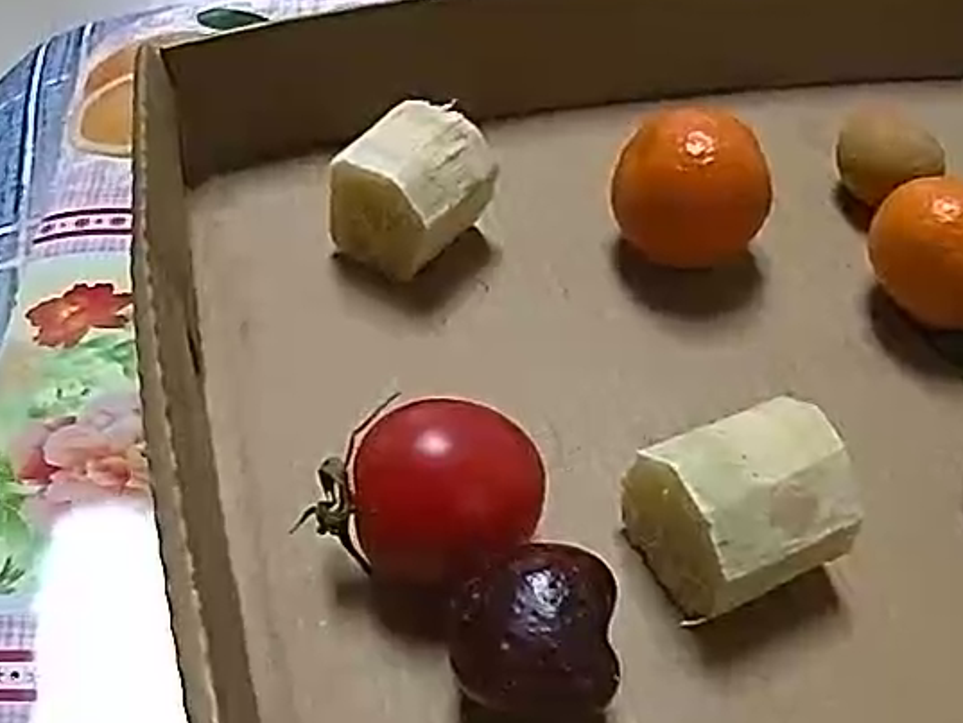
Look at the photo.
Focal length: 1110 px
The span of the peeled chunk at <741, 505> from edge to edge is 40 millimetres.
From the peeled chunk at <741, 505> to the tomato at <445, 487> it is 48 millimetres.
From the lens, the peeled chunk at <741, 505> is about 177 millimetres away.
